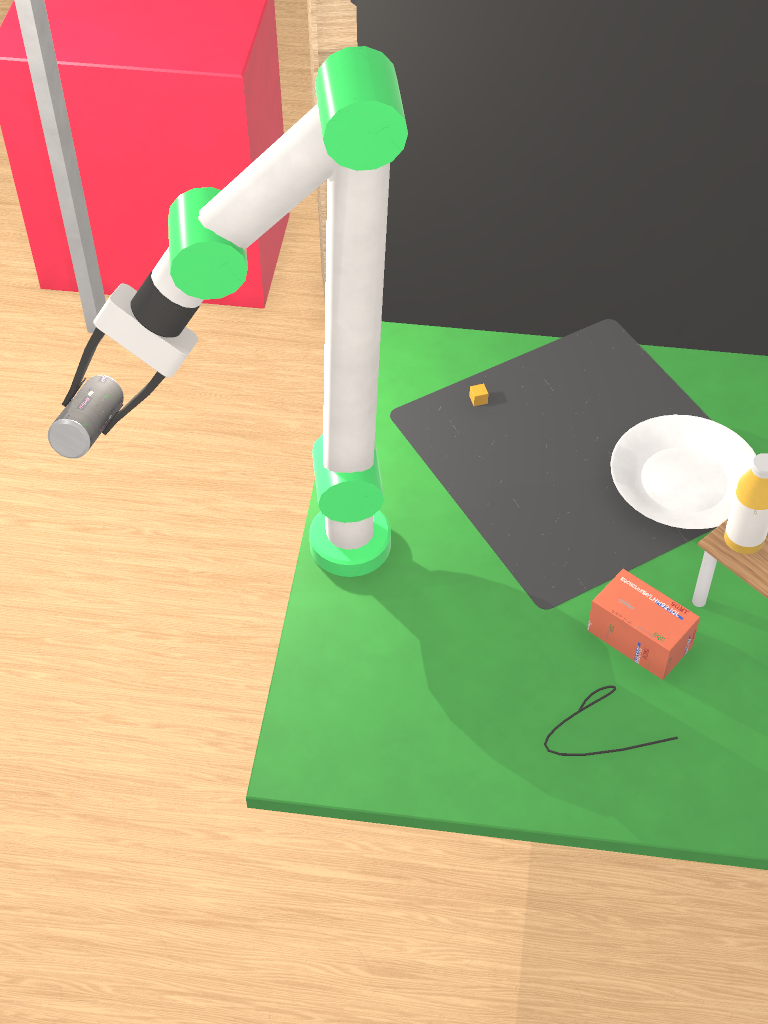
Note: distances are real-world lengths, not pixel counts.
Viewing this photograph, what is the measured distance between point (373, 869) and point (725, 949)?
1.954 feet

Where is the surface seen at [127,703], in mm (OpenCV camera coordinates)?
(-473, 353, 2796)

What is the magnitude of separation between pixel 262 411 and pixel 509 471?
1.138m

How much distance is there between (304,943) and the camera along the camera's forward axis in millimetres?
2501

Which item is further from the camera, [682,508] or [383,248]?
[682,508]

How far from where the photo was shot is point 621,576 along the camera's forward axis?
2014mm

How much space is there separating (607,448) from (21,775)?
1216 millimetres

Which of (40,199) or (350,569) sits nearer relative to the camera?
(350,569)

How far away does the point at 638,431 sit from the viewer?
88.15 inches

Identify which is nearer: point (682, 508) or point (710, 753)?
point (710, 753)

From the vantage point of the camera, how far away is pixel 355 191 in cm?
161.2

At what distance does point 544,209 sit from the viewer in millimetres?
2467

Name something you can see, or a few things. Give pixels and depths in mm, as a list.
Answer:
- cube (478, 395): 2286 mm
- plate (681, 470): 2213 mm

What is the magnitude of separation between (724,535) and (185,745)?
1172 millimetres

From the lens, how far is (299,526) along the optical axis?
120.31 inches

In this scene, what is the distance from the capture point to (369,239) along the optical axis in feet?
5.468

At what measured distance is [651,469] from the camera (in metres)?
2.215

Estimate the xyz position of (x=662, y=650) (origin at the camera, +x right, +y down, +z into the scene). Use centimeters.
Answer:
(35.8, 17.8, 194.9)
